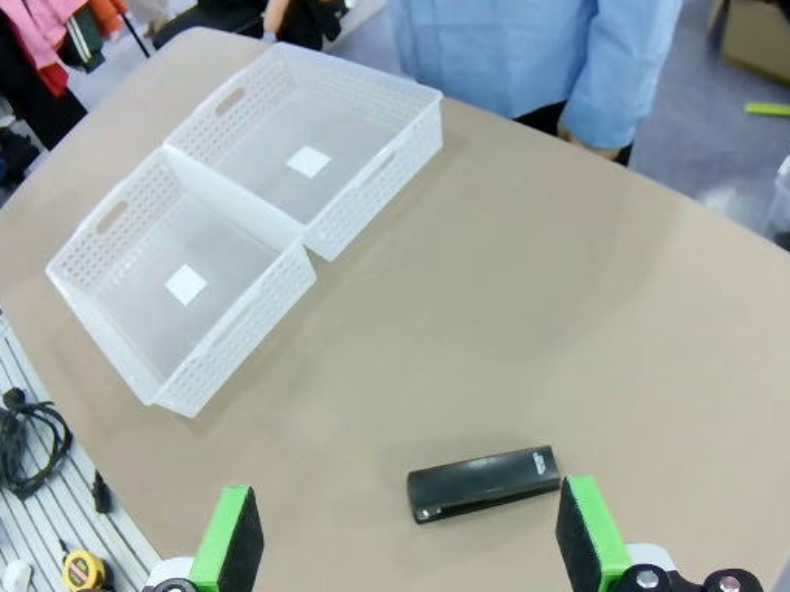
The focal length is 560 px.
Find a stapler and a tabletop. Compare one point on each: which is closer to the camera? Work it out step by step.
Stapler: at (487, 482), depth ≈ 40.2 cm
Tabletop: at (601, 309), depth ≈ 48.5 cm
Compare the depths: 40.2 < 48.5
Answer: stapler
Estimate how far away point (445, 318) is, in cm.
51.8
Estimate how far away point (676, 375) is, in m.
0.441
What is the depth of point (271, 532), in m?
0.464
